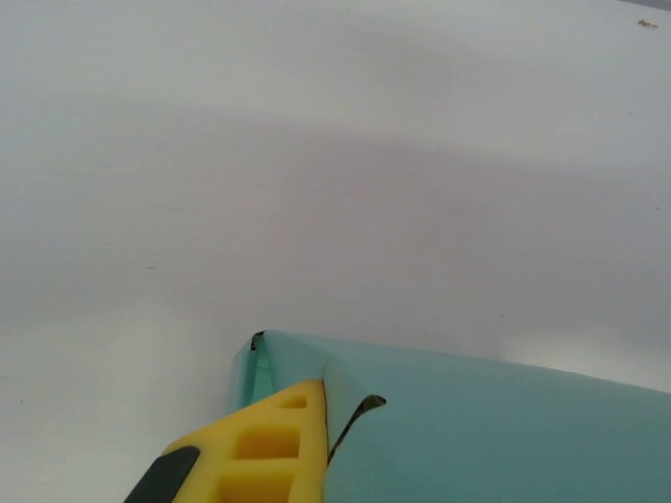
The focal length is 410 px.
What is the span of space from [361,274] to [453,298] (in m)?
0.055

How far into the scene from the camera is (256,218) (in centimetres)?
22.0

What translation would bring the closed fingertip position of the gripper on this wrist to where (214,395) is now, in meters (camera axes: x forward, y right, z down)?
(0.097, -0.057, 0.032)

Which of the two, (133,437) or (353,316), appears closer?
(133,437)

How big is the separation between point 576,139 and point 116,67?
0.301m

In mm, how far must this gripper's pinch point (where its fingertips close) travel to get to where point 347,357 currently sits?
111

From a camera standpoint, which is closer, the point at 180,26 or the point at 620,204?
the point at 180,26

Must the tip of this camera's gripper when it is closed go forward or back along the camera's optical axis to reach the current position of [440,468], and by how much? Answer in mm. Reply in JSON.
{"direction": "back", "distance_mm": 34}

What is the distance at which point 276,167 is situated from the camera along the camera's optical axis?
0.231 metres

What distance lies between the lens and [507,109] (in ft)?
0.928

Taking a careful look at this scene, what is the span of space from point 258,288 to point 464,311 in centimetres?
11.6

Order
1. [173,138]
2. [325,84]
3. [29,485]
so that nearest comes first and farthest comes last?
[29,485]
[173,138]
[325,84]

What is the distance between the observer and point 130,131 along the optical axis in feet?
0.714

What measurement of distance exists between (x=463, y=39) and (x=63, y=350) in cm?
31.2

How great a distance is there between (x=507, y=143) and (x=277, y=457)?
0.861 ft

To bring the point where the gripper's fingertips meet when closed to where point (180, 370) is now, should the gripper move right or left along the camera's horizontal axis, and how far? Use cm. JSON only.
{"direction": "left", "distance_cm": 7.2}

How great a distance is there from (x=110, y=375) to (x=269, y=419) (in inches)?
5.69

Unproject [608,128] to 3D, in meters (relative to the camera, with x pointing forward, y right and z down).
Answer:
(0.300, 0.204, -0.091)

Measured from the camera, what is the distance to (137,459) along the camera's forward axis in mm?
177

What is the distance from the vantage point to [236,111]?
0.772 feet

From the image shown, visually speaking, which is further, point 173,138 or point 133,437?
point 173,138

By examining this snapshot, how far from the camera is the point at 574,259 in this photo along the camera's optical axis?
259 millimetres

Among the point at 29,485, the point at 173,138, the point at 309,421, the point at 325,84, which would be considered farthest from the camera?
the point at 325,84

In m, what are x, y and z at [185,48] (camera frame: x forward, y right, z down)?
(0.240, -0.086, -0.119)

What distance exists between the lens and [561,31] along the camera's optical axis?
319 millimetres

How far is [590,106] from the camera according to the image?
0.993 feet

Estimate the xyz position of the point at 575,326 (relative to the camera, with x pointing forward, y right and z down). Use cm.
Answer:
(24.5, 14.6, 4.5)
